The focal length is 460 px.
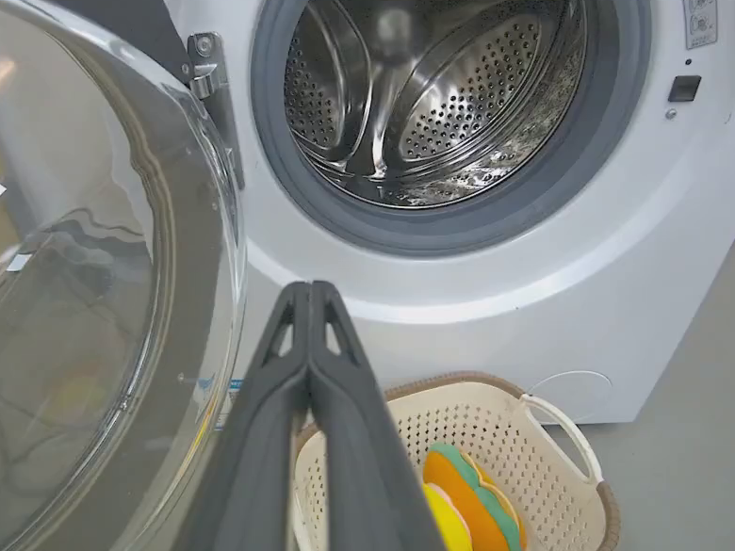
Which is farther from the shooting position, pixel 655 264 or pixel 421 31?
pixel 421 31

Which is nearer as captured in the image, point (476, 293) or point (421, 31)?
point (476, 293)

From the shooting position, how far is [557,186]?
463 mm

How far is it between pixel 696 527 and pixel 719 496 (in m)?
0.063

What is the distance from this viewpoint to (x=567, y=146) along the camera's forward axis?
45.4 centimetres

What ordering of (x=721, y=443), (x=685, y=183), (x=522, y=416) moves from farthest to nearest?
(x=721, y=443)
(x=522, y=416)
(x=685, y=183)

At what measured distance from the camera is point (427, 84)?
29.26 inches

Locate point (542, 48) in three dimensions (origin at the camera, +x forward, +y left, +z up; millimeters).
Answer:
(674, -249, 325)

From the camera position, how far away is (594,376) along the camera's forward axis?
60.9cm

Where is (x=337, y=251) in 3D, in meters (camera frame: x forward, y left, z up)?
(0.497, 0.033, 0.025)

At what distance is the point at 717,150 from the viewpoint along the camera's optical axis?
43.0cm

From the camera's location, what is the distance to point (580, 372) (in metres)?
0.604

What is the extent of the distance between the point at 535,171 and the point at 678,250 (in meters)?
0.169

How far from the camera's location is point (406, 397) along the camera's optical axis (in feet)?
1.865

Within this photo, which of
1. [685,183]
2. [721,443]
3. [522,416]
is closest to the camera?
[685,183]

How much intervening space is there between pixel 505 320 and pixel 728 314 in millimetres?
628

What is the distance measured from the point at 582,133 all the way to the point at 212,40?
1.114 feet

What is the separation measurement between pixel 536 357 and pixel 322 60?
537 millimetres

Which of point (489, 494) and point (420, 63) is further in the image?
point (420, 63)

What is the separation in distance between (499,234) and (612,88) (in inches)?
6.45

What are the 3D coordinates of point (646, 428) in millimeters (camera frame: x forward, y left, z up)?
(708, -405, -223)

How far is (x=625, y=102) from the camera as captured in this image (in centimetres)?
41.6

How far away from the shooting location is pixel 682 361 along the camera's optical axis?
2.647 ft
